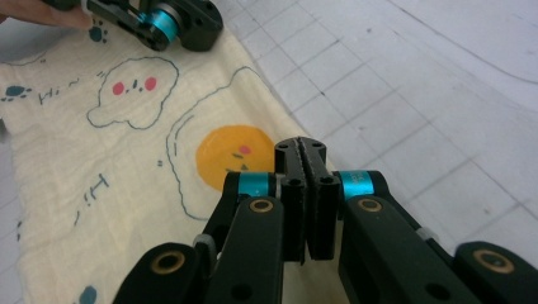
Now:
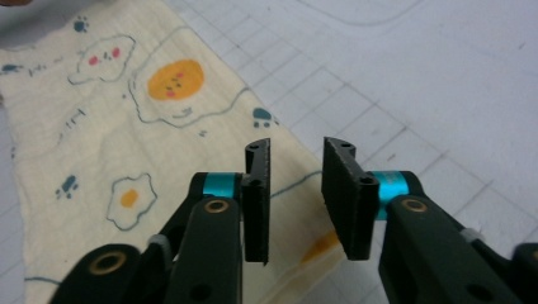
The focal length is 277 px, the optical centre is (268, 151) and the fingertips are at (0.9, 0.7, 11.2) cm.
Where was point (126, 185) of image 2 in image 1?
out of view
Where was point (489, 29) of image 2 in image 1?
out of view
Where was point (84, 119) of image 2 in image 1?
[107, 194]
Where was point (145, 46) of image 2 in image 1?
[192, 84]
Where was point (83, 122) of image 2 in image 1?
[105, 198]
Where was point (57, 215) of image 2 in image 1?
out of view
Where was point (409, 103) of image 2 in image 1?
out of view
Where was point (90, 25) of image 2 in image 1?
[110, 33]
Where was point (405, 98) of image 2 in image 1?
out of view
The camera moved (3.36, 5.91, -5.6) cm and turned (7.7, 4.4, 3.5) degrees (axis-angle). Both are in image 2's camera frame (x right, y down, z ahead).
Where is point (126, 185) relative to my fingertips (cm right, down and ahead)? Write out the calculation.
Match in image 1: out of view, so can't triangulate
Depth by eye ≈ 15.2 cm
Right of the camera = (x - centre x) · depth / focal length = (126 - 268) · 15.2 / 277 = -7.8 cm
Down from the camera = (y - centre y) · depth / focal length = (185 - 151) · 15.2 / 277 = 1.9 cm
From the fingertips = (right, down, depth) - fingertips = (-7.8, 1.9, 15.2) - (0.9, 0.7, 11.2) = (-8.7, 1.2, 4.0) cm
Between the fingers? no
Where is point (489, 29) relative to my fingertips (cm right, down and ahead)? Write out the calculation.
Match in image 1: out of view, so can't triangulate
Depth by eye ≈ 14.2 cm
Right of the camera = (x - centre x) · depth / focal length = (489 - 268) · 14.2 / 277 = 11.3 cm
Down from the camera = (y - centre y) · depth / focal length = (29 - 151) · 14.2 / 277 = -6.3 cm
From the fingertips = (right, down, depth) - fingertips = (11.3, -6.3, 14.2) - (0.9, 0.7, 11.2) = (10.4, -7.0, 3.0) cm
Between the fingers? no
